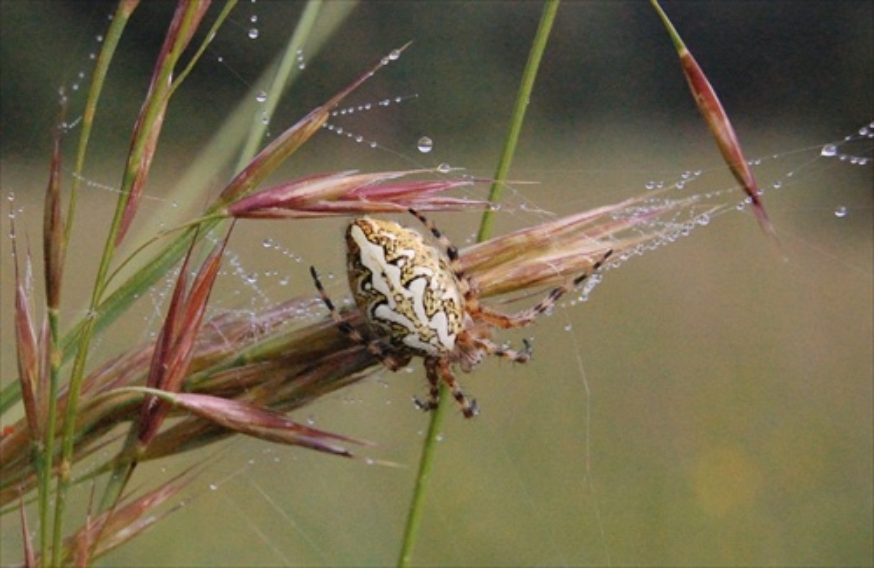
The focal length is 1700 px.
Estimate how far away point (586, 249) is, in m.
0.110
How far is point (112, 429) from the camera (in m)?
0.105
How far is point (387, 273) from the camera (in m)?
0.120
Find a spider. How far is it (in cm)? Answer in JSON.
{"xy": [425, 304], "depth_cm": 12.6}
